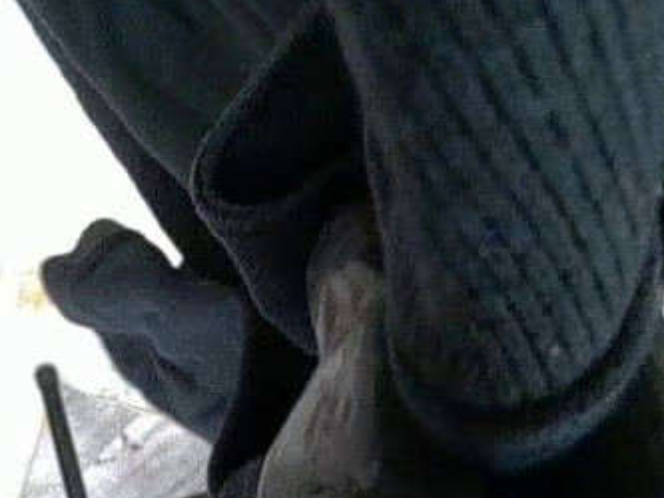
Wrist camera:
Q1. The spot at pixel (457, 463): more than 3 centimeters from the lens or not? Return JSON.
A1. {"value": true}

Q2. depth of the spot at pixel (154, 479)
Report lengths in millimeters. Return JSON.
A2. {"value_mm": 1150}

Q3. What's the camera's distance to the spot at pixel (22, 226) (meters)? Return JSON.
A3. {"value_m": 0.831}

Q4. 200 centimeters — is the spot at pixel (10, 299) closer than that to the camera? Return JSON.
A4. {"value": true}

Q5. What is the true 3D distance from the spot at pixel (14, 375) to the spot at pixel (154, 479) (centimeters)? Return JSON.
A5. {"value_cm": 29.5}

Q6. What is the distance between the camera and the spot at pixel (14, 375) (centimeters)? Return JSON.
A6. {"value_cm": 95.2}

